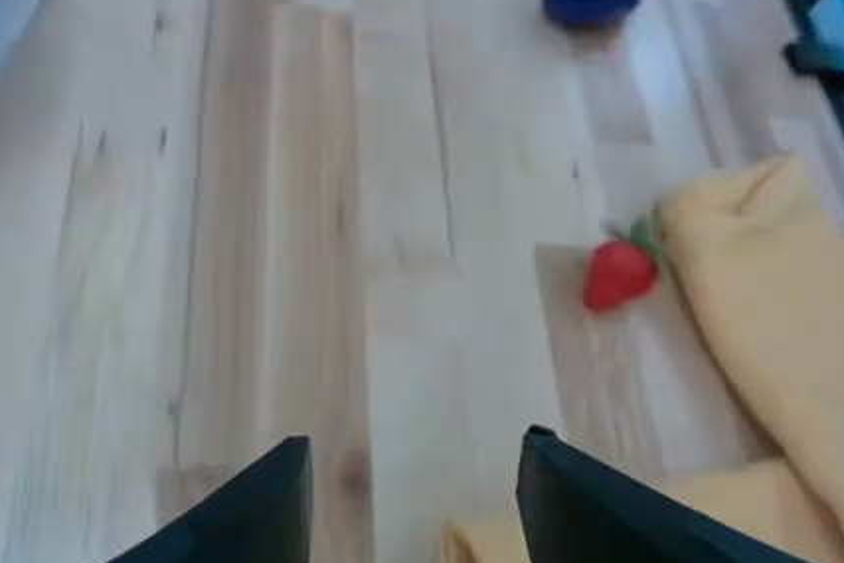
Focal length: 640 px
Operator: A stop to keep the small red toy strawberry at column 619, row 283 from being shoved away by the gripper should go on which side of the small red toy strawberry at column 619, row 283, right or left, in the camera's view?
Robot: right
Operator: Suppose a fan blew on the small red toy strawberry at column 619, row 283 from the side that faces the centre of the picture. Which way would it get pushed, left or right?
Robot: right
